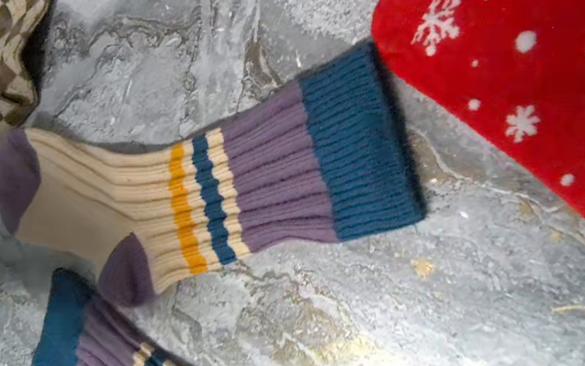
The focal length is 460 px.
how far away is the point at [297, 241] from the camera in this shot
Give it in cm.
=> roughly 23.1 cm
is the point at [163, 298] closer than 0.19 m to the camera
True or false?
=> false
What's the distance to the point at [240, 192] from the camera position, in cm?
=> roughly 24.8 cm
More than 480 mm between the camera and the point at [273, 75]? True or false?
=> false
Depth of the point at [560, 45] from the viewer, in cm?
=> roughly 15.3 cm
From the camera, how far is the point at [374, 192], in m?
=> roughly 0.194 m
